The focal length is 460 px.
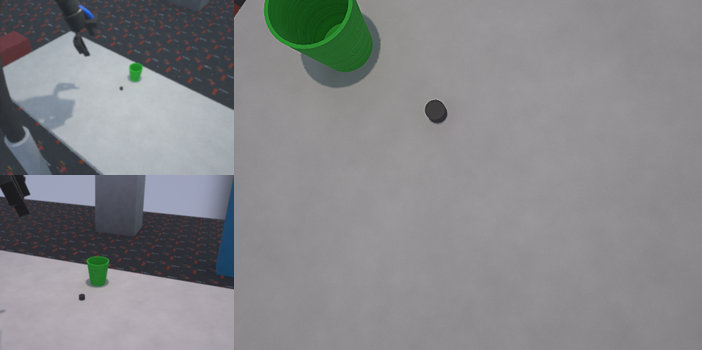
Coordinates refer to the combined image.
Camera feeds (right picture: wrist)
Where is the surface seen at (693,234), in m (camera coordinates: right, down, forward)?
(0.174, 0.047, 0.356)

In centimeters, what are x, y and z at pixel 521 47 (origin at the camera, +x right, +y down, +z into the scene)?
(4.6, -10.9, 39.1)

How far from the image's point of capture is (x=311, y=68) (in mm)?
411

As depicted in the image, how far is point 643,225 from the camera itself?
0.361m

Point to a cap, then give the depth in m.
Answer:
[436, 110], 0.380 m

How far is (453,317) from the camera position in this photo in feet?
1.211

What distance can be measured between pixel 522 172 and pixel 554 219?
0.149 ft

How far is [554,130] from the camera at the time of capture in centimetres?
37.9

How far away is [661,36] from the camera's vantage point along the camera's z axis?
37.9 centimetres

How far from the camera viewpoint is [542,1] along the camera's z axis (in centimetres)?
39.4

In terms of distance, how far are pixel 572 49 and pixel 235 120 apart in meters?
0.305

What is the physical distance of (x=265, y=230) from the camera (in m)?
0.397

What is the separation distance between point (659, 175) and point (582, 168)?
5.9 centimetres

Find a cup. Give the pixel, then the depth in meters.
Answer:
(318,21), 0.393 meters

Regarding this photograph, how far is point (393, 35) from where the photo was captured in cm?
40.6

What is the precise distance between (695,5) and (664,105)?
88 millimetres
